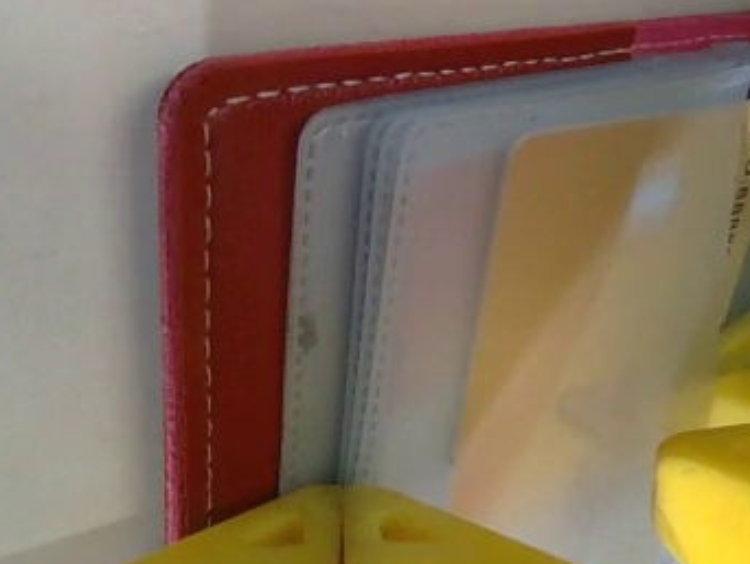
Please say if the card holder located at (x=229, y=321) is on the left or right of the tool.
left
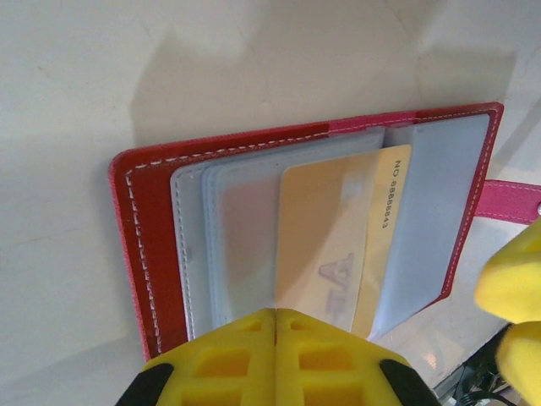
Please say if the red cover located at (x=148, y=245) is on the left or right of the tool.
left
